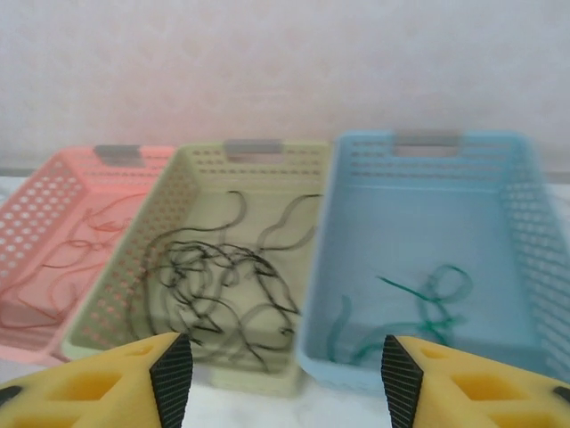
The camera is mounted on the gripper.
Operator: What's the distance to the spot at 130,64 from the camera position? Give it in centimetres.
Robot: 46.1 cm, roughly.
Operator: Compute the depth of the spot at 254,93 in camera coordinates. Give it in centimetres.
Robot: 46.0 cm.
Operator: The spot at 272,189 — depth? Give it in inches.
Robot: Looks like 19.6 in.
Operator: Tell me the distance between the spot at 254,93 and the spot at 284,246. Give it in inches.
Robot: I get 8.0 in.
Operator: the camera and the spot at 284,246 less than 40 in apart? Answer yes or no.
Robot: yes
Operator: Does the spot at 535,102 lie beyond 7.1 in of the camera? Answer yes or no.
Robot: yes
